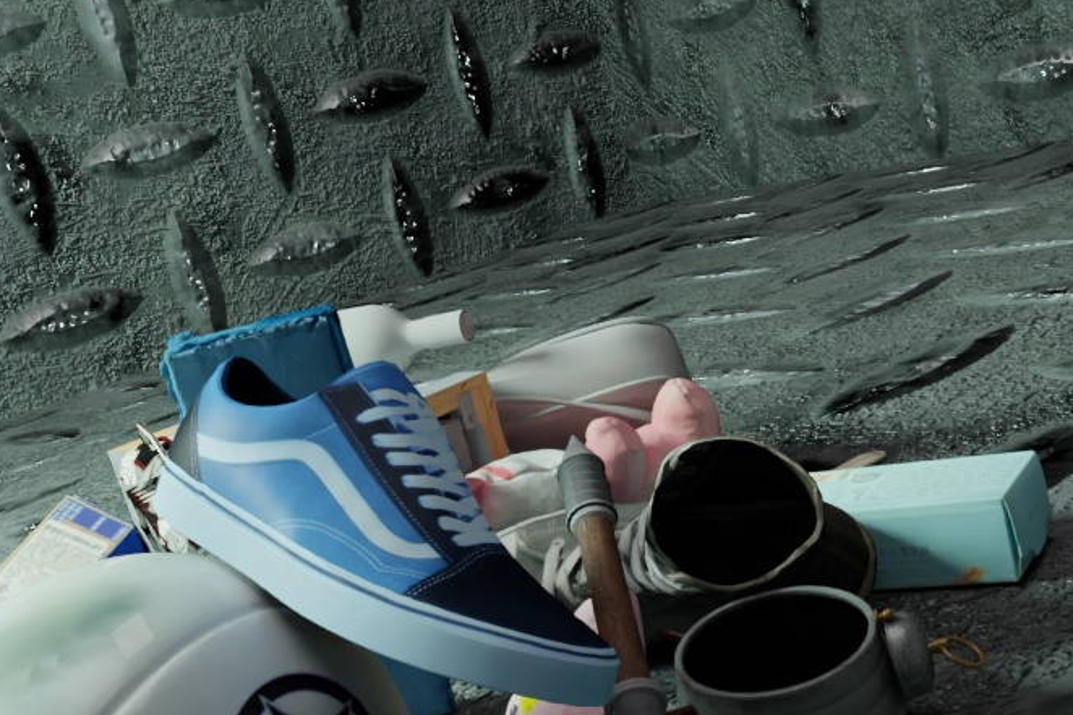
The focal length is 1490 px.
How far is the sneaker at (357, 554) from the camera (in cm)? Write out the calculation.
Opposite edges: (198, 393), (615, 677)
Actual size parallel to the image plane: about 20.2 cm
Size in the image = sqrt((615 - 198)^2 + (677 - 393)^2) = 505 px
Distance from the camera = focal length * actual size / size in the image = 1490 * 20.2 / 505 = 59.6 cm
